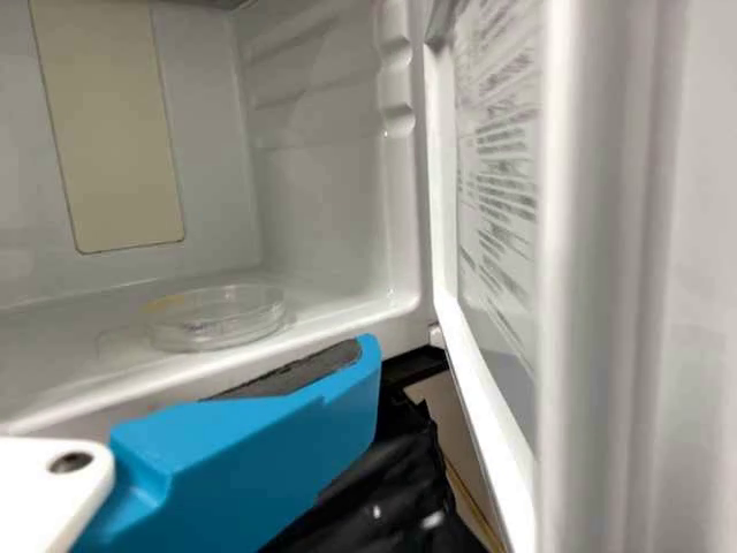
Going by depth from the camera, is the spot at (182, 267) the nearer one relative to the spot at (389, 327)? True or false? false
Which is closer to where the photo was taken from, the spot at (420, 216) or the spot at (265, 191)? It's the spot at (420, 216).
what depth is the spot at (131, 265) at Depth: 0.492 meters.
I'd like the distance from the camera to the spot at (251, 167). About 0.548 meters.
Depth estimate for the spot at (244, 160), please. Estimated at 0.545 meters.
